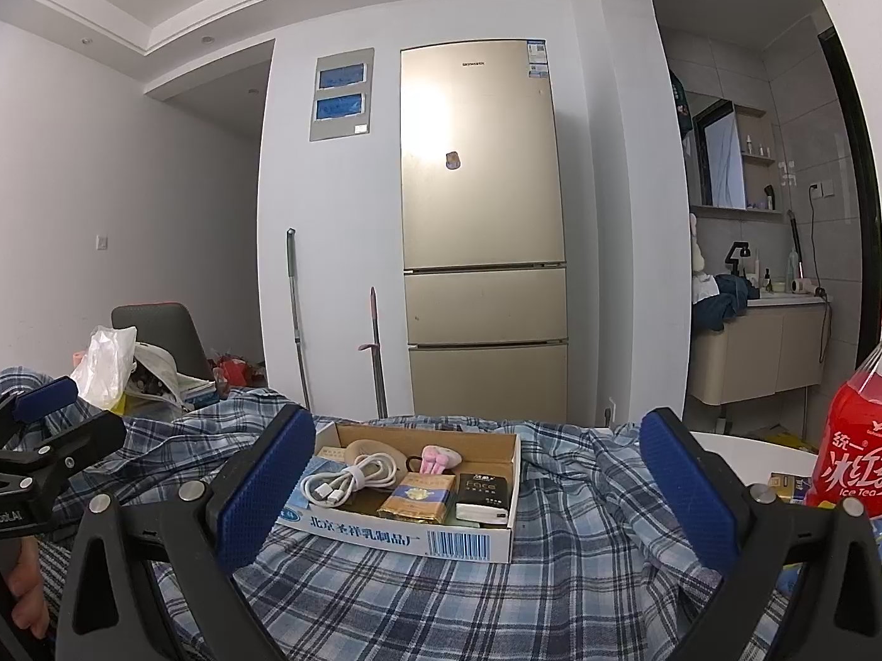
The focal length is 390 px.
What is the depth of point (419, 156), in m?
1.223
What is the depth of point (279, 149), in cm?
176.6
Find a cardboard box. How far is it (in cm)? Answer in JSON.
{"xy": [494, 454], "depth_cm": 43.7}
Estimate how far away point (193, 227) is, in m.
2.597
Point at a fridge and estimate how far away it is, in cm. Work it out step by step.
Pixel: (480, 165)
Endpoints: (403, 236), (563, 230)
Apparent span = √((563 − 403)² + (236 − 230)²) = 160 px
Actual span ≈ 52.0 cm
Depth = focal length × actual span / apparent span = 390 × 52.0 / 160 = 126.8 cm
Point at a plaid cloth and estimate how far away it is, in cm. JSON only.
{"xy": [596, 596], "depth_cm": 20.4}
